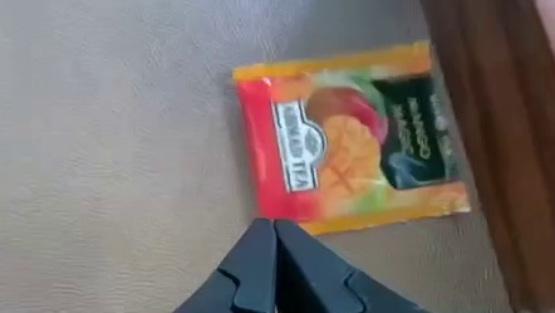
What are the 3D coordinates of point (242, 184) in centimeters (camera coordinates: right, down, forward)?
(-1.3, 1.0, 15.0)

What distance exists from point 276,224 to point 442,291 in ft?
0.270

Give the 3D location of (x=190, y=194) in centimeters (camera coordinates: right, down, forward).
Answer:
(-3.2, 1.4, 14.6)

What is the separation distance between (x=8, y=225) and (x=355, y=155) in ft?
0.424

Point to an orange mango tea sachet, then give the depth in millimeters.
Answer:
(345, 145), 158 millimeters

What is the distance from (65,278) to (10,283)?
0.019 m

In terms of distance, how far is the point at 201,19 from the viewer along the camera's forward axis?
0.538 ft

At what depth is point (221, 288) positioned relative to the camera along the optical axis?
6.6 cm

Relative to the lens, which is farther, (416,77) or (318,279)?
(416,77)

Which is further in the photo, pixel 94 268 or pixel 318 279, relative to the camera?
pixel 94 268

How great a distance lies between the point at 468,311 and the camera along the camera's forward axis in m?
0.149

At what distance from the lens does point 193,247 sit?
142 millimetres

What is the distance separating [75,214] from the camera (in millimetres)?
139

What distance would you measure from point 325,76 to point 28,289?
5.29 inches

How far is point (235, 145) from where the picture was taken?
153 millimetres

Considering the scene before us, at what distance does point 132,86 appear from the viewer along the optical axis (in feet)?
0.504

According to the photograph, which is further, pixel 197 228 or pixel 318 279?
pixel 197 228

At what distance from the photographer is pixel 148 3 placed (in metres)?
0.163
